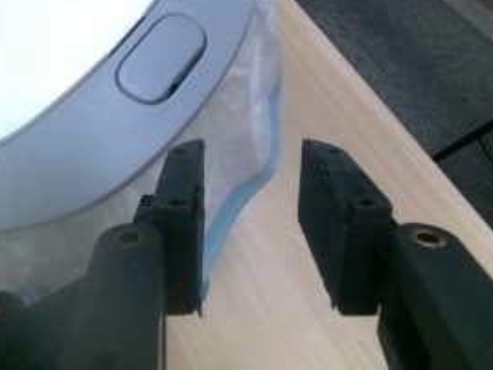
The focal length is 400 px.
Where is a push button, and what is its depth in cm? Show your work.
Position in the image: (160, 57)
Edges: (141, 40), (183, 78)
Span in pixels = sqrt((183 - 141)^2 + (78 - 40)^2) = 57 px
Physical span ≈ 2.1 cm
Depth = focal length * physical span / span in pixels = 400 * 2.1 / 57 = 14.7 cm
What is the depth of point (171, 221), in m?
0.076
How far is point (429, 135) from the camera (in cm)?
118.1
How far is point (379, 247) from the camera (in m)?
0.078
